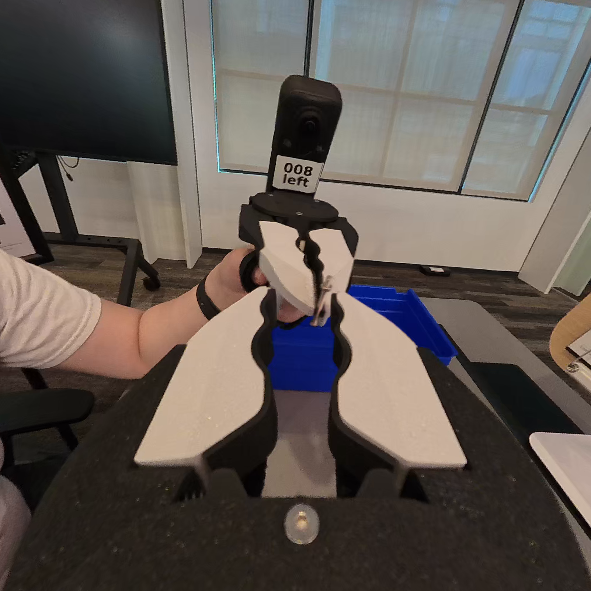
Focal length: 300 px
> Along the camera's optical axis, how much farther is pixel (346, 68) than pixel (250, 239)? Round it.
by 2.3m
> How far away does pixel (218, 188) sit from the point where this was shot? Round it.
The depth is 2.8m.
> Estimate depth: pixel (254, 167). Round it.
It's 2.8m away.
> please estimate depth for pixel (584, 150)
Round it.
It's about 2.6m away.
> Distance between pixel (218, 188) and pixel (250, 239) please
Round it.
Estimated: 2.8m.
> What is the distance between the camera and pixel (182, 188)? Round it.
Its depth is about 2.4m.
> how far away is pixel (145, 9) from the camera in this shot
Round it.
Roughly 1.2m from the viewpoint.
